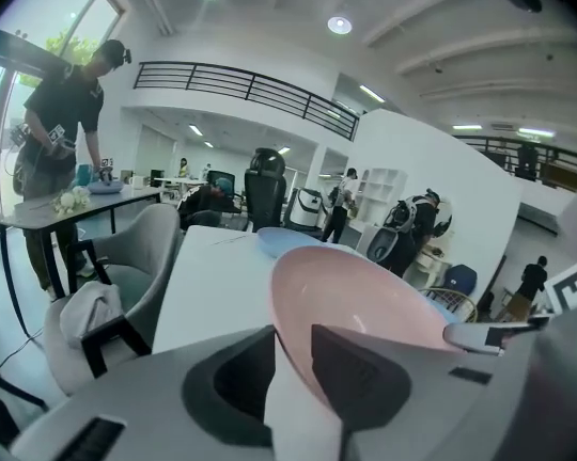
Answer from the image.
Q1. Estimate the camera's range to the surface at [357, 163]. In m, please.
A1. 3.878 metres

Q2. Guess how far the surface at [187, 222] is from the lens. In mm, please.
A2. 1659 millimetres

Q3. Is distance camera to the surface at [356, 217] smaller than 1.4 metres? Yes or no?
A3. no

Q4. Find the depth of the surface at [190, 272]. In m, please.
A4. 0.255 metres

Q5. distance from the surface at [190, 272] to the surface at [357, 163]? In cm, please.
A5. 448.9 centimetres

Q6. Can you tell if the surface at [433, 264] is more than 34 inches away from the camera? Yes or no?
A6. yes

